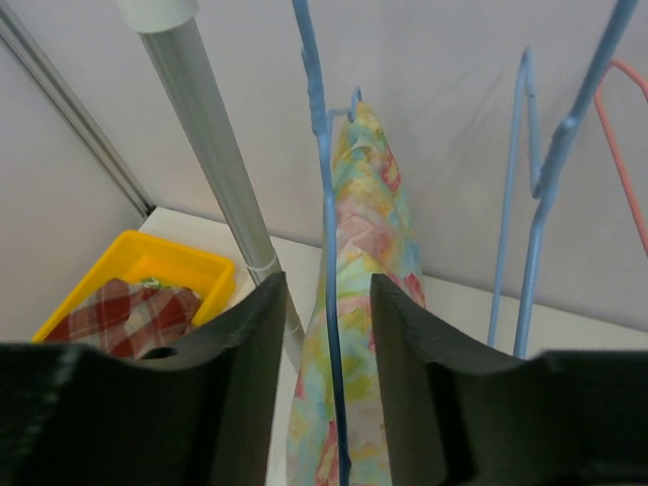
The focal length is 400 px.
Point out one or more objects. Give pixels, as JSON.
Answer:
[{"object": "blue hanger", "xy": [313, 101]}]

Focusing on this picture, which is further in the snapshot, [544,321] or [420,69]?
[544,321]

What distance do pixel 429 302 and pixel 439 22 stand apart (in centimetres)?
39.2

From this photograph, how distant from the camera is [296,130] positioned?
1.696 ft

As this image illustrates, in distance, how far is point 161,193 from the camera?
0.82 meters

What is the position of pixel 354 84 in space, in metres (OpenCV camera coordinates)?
(0.028, -0.173, 0.423)

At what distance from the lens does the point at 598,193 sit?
405 millimetres

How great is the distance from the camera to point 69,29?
0.54m

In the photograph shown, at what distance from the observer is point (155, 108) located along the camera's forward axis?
603 mm

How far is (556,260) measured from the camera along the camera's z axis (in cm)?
50.6

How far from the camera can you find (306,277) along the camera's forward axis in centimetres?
67.0

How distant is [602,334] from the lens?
1.763 feet

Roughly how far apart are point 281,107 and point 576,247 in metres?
0.40

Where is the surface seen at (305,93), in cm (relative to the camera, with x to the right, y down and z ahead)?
(-2.7, -17.9, 46.4)

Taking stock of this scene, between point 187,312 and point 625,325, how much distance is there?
0.62 metres

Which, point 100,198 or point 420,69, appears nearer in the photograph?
point 420,69

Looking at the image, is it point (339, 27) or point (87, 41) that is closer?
point (339, 27)

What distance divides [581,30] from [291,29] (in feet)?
0.86
